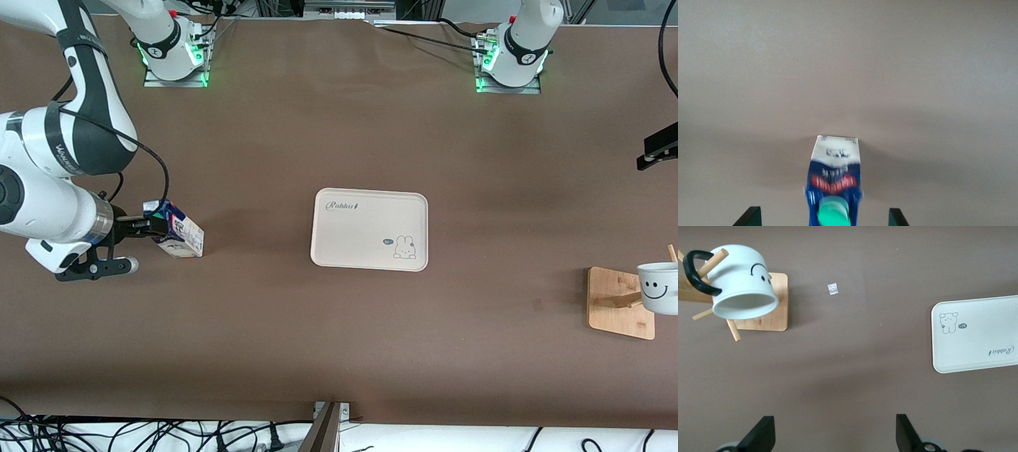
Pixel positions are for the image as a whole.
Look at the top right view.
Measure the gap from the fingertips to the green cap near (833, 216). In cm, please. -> 5.3 cm.
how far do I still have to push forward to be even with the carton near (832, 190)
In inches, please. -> 2.6 in.
